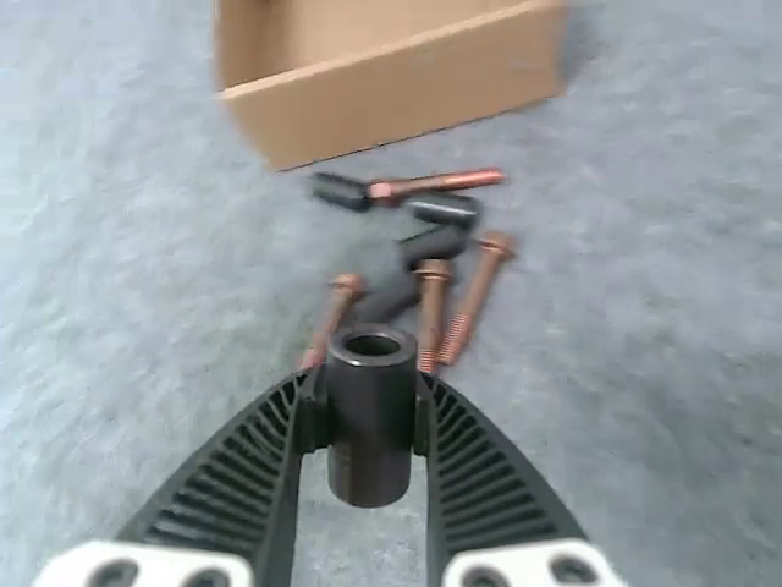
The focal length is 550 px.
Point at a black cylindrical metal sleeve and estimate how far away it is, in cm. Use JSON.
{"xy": [370, 373], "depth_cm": 11.7}
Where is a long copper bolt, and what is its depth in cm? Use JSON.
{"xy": [433, 272], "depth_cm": 28.5}
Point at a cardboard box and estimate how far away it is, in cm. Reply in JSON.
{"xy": [326, 78], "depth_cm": 29.5}
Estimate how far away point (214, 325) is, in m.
0.32
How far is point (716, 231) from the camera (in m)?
0.28
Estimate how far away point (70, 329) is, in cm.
33.9
